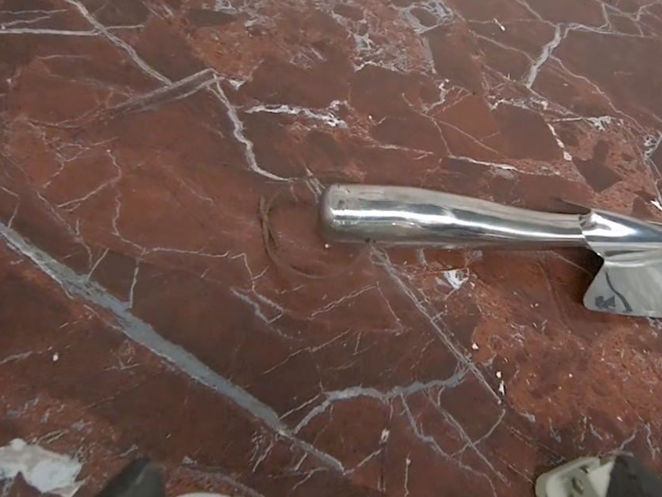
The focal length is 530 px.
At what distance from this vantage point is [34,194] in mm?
249

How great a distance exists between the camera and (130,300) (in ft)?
0.771

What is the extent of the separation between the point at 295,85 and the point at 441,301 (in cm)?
14.2

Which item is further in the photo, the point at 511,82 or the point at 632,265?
the point at 511,82

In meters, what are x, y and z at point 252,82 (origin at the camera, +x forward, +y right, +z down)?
(0.299, -0.044, -0.090)

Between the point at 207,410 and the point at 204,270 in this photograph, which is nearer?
the point at 207,410

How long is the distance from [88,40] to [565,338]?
0.291 m

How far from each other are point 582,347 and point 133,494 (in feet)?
0.750

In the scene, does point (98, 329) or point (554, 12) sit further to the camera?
point (554, 12)

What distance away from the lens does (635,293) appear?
10.34 inches

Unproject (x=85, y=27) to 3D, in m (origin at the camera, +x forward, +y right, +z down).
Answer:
(0.295, -0.134, -0.115)

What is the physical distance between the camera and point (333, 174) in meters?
0.280

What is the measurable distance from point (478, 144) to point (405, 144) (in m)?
0.047

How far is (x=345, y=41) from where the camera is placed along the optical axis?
0.327 m

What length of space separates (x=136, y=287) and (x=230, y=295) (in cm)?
3.9

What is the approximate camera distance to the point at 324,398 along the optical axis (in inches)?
9.05

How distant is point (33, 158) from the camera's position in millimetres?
256

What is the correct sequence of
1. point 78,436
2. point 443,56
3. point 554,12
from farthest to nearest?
point 554,12, point 443,56, point 78,436

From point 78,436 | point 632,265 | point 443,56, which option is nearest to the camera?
point 78,436

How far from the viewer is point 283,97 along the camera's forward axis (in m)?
0.297

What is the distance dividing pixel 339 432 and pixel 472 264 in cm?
10.3

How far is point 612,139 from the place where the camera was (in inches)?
12.96

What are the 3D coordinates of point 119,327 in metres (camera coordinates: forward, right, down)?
(0.230, -0.084, 0.028)
